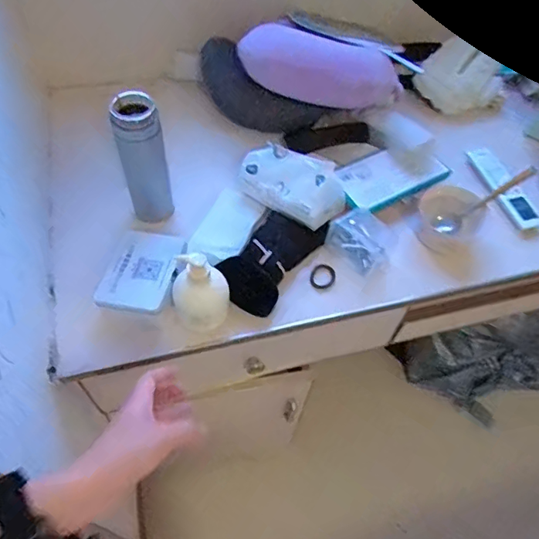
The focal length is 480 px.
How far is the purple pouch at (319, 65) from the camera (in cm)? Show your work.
Endpoints: (236, 45), (402, 91)
Actual size ≈ 31.1 cm
Size in the image = √((402 − 236)² + (91 − 45)²) = 172 px
Distance from the camera = focal length × actual size / size in the image = 480 × 31.1 / 172 = 86.8 cm
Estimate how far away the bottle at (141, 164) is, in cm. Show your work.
Endpoints: (127, 90), (156, 222)
Actual size ≈ 19.9 cm
Size in the image = √((156 − 127)² + (222 − 90)²) = 135 px
Distance from the camera = focal length × actual size / size in the image = 480 × 19.9 / 135 = 70.8 cm
